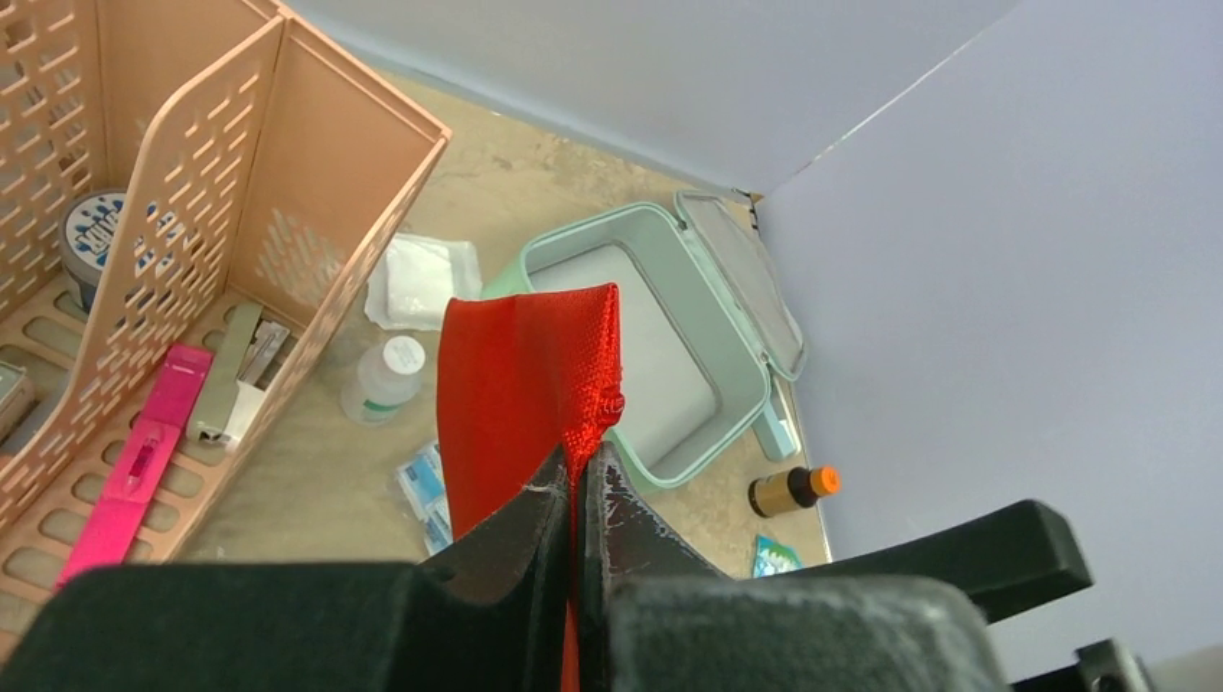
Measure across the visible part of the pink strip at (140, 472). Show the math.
Actual span ≈ 2.6 cm
Opposite edges: (118, 461), (159, 482)
Apparent span = sqrt((159 - 118)^2 + (482 - 461)^2) = 46 px
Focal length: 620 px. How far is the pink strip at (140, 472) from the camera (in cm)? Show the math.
Distance from the camera = focal length * actual span / apparent span = 620 * 2.6 / 46 = 35.0 cm
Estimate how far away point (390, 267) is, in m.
0.53
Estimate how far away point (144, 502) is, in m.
0.37
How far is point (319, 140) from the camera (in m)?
0.31
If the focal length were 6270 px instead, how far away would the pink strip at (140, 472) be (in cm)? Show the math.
Distance from the camera = focal length * actual span / apparent span = 6270 * 2.6 / 46 = 354.4 cm
